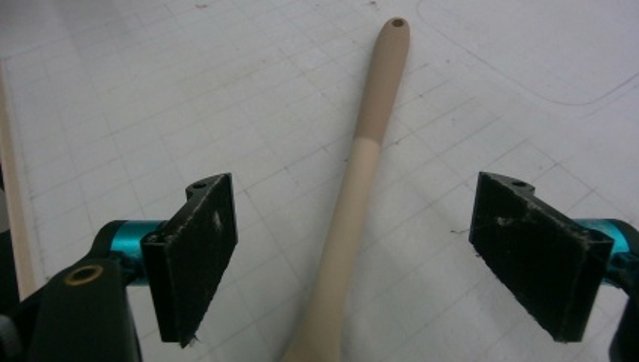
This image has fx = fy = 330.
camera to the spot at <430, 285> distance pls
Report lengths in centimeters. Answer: 13.7 centimeters.
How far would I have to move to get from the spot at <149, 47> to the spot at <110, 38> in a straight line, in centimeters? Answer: 3.6 centimeters.
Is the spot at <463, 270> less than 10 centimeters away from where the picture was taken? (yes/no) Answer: No.
